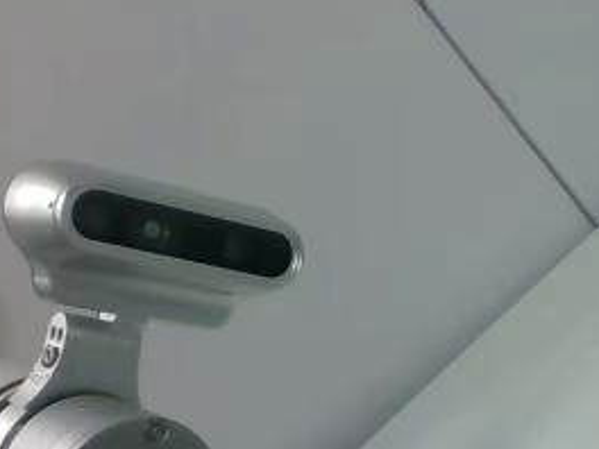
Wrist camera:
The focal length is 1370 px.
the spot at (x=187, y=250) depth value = 18.8 inches.
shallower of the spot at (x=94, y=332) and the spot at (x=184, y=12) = The spot at (x=94, y=332).
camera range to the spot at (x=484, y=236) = 34.9 inches.
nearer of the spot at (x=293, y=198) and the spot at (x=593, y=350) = The spot at (x=593, y=350).
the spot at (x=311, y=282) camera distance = 34.3 inches.
